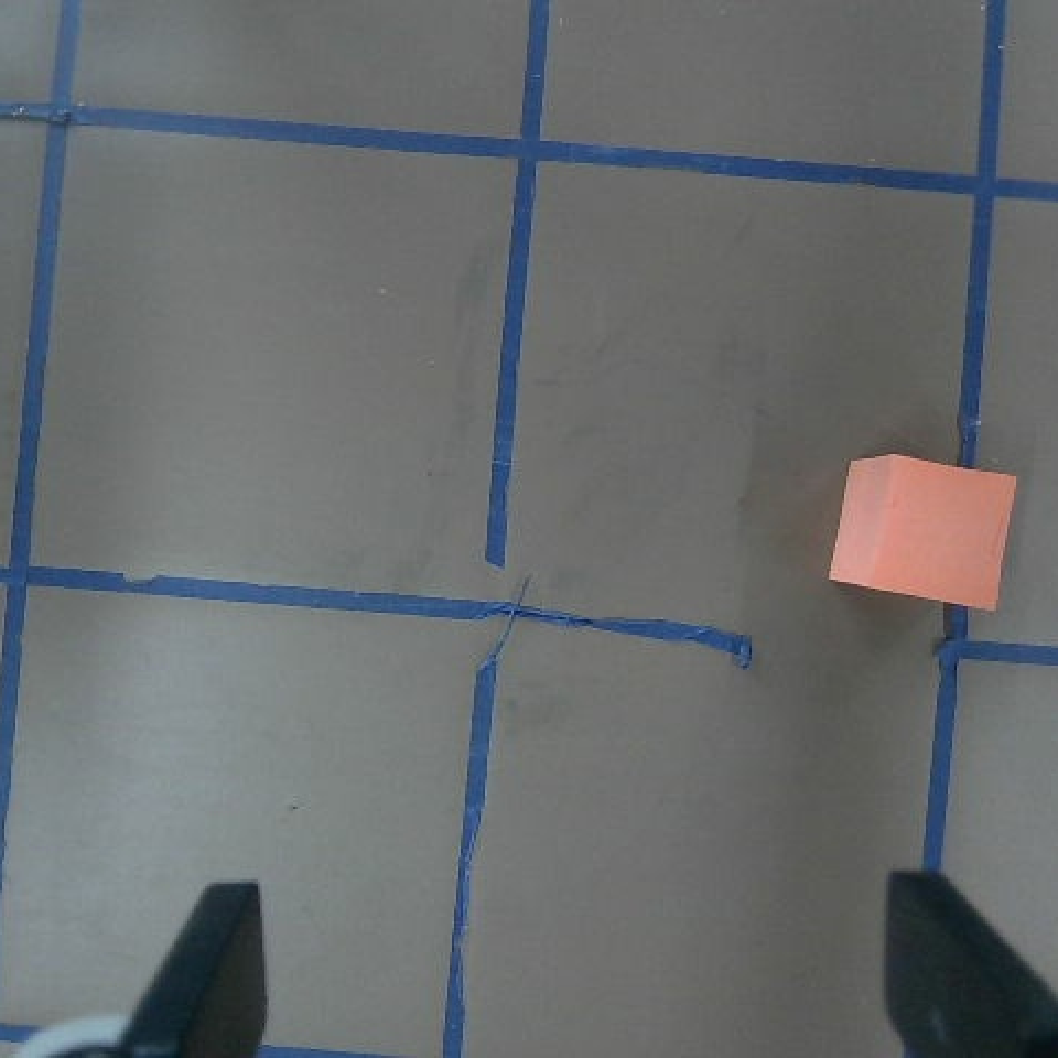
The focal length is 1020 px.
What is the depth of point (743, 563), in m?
0.523
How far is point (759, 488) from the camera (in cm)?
52.3
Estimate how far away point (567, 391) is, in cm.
52.3
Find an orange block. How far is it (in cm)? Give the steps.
Location: (920, 523)
Edge pixels: (843, 513), (1003, 543)
Span in pixels = √((1003 − 843)² + (543 − 513)²) = 163 px
Actual span ≈ 7.4 cm
Distance from the camera = focal length × actual span ÷ span in pixels = 1020 × 7.4 ÷ 163 = 46.3 cm
